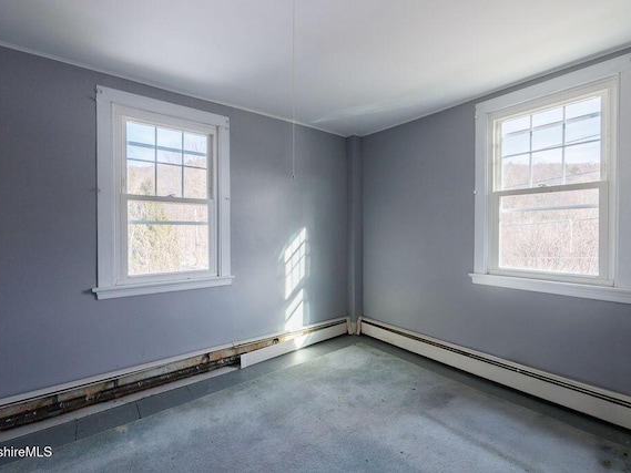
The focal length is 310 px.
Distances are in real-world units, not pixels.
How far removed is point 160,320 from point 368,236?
2.48 metres

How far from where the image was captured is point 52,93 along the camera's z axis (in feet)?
7.41

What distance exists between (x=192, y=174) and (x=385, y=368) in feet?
8.45

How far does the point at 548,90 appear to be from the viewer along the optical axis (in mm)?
2399

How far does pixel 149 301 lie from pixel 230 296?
71 cm

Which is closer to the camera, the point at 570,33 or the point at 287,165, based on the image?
the point at 570,33

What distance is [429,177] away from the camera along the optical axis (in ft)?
10.7

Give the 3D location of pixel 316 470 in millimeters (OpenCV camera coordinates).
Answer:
(7, 1300, 1751)

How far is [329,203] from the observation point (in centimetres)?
388

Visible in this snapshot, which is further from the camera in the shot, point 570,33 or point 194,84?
point 194,84

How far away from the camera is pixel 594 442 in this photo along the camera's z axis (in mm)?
1929

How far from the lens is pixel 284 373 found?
9.58 feet

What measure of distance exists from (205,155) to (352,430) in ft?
8.51

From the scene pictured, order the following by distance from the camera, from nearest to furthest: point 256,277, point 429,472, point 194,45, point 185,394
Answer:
point 429,472 < point 194,45 < point 185,394 < point 256,277

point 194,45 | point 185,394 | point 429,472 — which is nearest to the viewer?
point 429,472

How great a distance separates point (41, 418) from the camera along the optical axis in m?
2.20

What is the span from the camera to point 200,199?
2931mm

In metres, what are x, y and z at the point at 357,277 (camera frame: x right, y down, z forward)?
(0.55, 0.53, 4.07)

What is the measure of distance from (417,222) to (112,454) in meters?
3.10

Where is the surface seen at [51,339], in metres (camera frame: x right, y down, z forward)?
(-1.87, 0.73, 2.27)

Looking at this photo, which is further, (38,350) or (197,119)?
(197,119)

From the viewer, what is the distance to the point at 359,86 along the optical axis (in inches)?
106

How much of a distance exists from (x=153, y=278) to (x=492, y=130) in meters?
3.23
